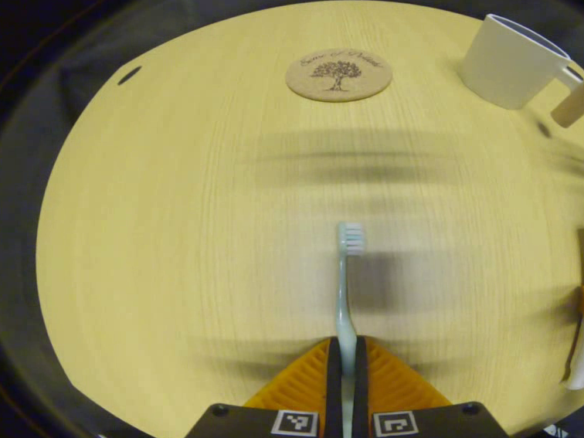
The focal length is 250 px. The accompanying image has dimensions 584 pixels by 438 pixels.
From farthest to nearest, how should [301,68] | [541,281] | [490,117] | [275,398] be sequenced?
1. [301,68]
2. [490,117]
3. [541,281]
4. [275,398]

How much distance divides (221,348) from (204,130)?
7.55 inches

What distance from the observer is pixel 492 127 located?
0.141m

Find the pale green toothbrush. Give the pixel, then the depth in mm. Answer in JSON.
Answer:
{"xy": [344, 284], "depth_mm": 134}

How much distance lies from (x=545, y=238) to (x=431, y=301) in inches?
4.46

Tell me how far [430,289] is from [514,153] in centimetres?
14.8

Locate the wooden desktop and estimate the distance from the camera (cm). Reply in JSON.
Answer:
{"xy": [178, 215], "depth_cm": 17.3}

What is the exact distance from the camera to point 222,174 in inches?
6.82

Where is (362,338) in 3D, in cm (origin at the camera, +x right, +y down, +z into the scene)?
(3.8, 7.9, 12.1)

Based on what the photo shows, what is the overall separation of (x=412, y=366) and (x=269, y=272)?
11.2 cm

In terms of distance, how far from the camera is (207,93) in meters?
0.210

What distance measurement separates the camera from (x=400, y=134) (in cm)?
15.4

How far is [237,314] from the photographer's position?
0.143m

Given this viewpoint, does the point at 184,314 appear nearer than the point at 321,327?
No

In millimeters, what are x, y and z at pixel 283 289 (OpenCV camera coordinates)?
(-7, 47, 142)

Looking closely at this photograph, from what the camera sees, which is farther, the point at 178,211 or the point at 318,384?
the point at 178,211

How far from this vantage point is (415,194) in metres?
0.140

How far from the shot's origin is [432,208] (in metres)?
0.135

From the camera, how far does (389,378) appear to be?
0.084m
